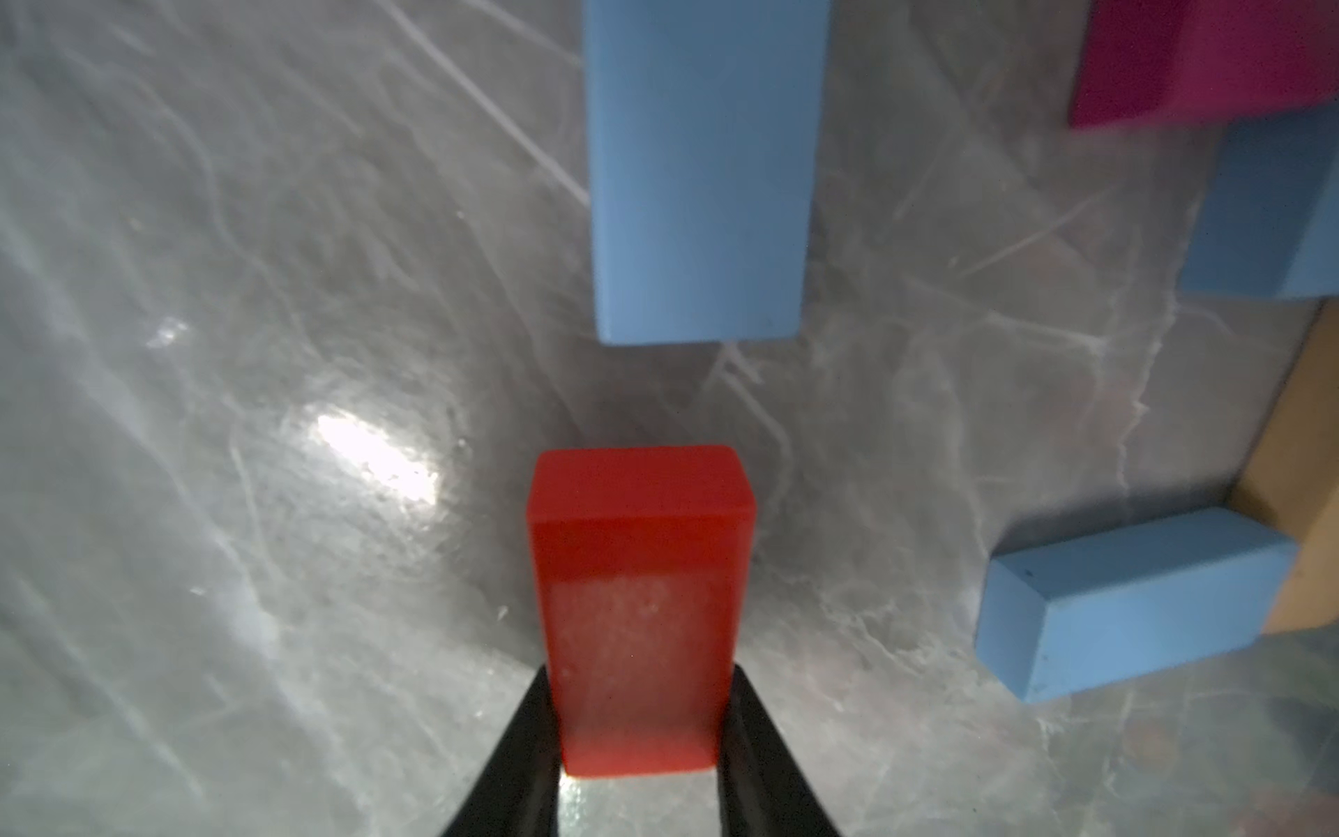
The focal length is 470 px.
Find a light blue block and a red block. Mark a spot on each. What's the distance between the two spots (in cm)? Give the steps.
Light blue block: at (1137, 600), depth ≈ 10.1 cm
Red block: at (639, 518), depth ≈ 6.2 cm
Gap in the image plane ≈ 10.9 cm
Depth gap = 10.1 - 6.2 = 3.9 cm
Straight-line distance = √(gap in the image plane² + depth gap²) = √(10.9² + 3.9²) = 11.6 cm
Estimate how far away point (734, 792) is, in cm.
7.9
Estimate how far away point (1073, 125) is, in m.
0.077
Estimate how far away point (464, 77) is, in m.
0.065
